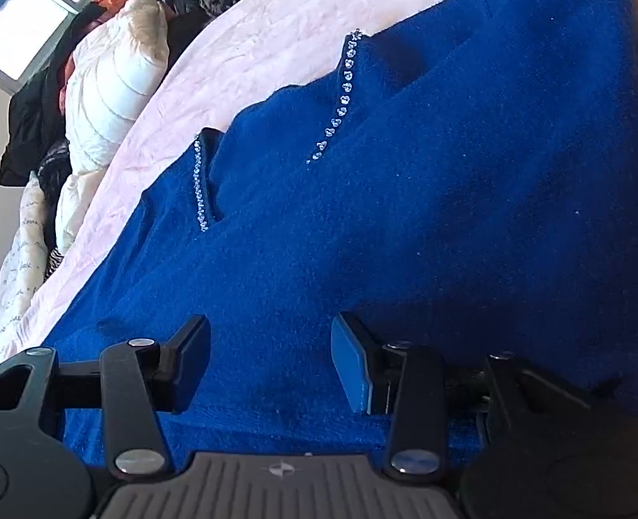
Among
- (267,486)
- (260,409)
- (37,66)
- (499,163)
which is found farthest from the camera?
(37,66)

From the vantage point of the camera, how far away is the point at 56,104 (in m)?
0.94

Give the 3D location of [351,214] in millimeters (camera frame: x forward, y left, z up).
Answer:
(178, -12, 17)

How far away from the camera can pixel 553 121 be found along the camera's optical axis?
0.373ft

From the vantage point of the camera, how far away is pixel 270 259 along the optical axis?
0.20m

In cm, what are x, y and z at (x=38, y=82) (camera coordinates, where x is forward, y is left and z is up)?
(100.5, 73.2, 45.1)

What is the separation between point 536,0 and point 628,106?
0.06 m

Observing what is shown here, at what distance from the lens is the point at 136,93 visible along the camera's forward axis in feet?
2.29

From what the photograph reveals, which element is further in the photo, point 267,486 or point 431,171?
point 431,171

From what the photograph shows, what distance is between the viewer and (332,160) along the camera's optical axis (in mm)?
205

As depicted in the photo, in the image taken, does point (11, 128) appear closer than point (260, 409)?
No

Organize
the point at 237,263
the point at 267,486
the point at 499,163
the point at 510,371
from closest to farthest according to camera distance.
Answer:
1. the point at 267,486
2. the point at 510,371
3. the point at 499,163
4. the point at 237,263

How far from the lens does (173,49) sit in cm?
73.9

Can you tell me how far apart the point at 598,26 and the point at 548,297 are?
9.2cm

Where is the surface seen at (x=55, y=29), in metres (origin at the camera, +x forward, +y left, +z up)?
(1.881, 1.314, 1.135)

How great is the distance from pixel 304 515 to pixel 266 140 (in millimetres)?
249

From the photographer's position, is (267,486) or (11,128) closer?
(267,486)

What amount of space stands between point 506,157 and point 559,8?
6.7cm

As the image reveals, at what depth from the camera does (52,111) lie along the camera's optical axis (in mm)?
945

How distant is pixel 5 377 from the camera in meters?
0.07

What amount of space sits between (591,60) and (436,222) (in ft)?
0.23

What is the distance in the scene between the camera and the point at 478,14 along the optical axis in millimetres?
176

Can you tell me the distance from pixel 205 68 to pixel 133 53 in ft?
0.77
